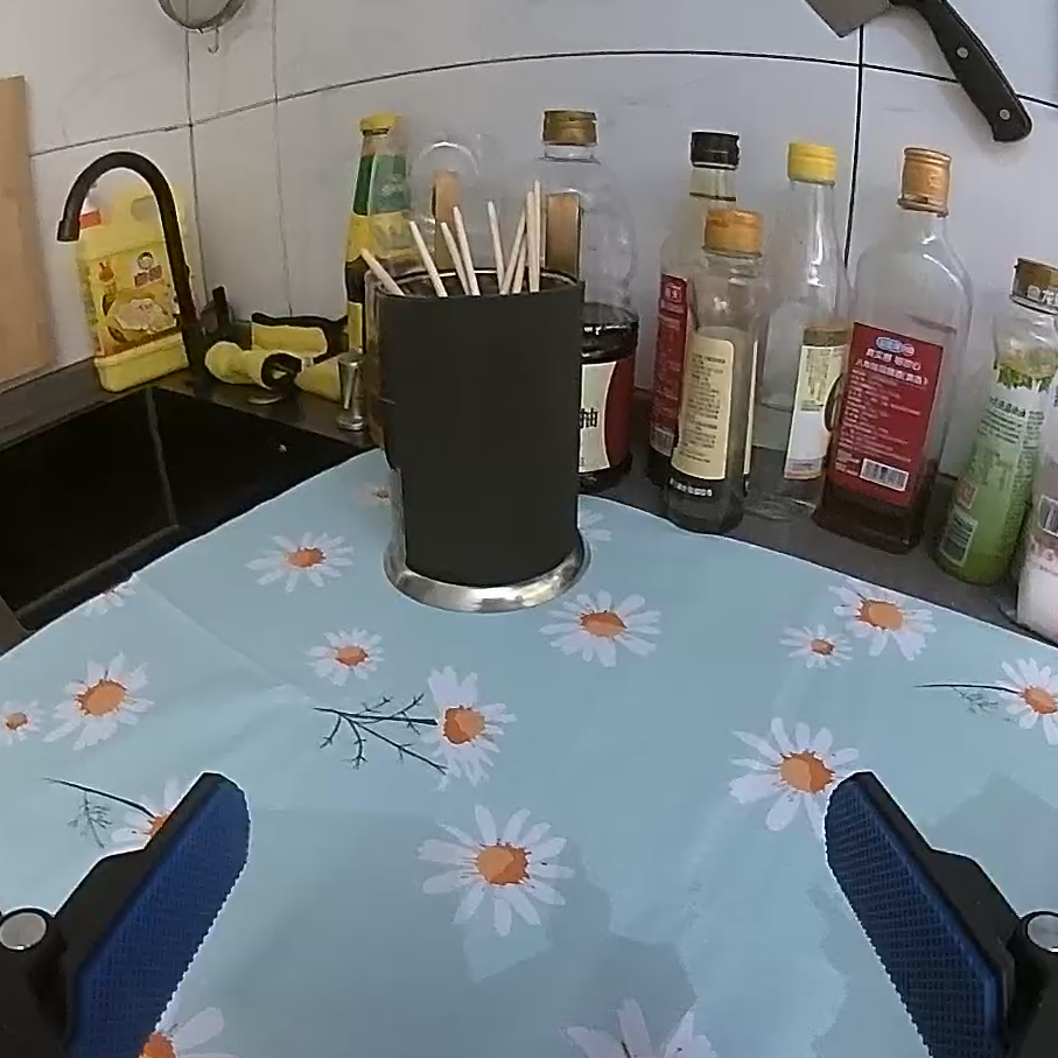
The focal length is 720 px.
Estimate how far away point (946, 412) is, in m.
0.382
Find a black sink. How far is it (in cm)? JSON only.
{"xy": [92, 509], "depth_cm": 72.9}
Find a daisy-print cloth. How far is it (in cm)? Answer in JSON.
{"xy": [630, 752], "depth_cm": 29.5}
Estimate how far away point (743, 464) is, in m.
0.430
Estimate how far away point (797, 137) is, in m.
0.391
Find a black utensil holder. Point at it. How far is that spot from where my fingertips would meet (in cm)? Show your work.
Where the fingertips would meet: pixel (531, 766), depth ≈ 13.1 cm
Black utensil holder: pixel (478, 427), depth ≈ 33.3 cm
Ahead = object depth − fingertip depth = 33.3 − 13.1 = 20.2 cm
Right of the fingertips ≈ -2.5 cm
Down from the fingertips ≈ -10.6 cm
Distance = √(ahead² + right² + down²) = √(20.2² + (-2.5)² + (-10.6)²) = 22.9 cm
